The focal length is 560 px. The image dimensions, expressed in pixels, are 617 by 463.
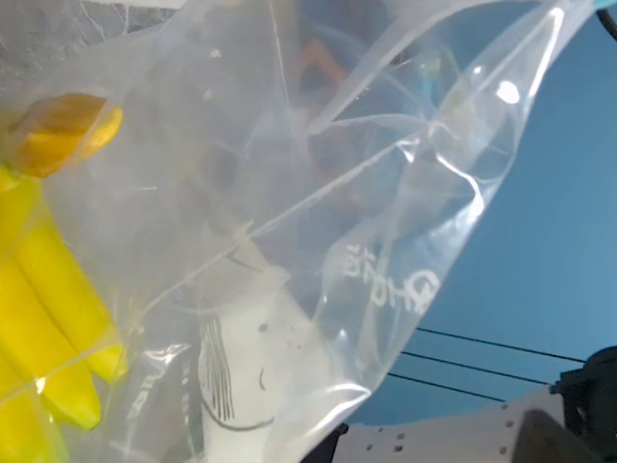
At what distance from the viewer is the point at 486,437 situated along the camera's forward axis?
44.4cm

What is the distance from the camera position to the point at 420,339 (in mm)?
825

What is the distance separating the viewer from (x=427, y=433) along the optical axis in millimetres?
475

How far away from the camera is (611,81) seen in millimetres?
667

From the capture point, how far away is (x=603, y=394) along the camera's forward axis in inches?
15.95

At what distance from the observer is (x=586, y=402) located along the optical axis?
1.346 feet

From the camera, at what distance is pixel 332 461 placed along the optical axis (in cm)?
51.3

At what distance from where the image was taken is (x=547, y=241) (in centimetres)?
73.8
